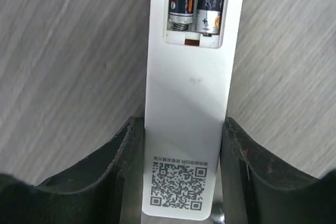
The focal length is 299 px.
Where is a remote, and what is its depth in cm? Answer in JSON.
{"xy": [187, 86], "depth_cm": 12.3}
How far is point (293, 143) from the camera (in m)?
0.154
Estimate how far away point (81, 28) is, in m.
0.138
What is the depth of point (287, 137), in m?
0.154
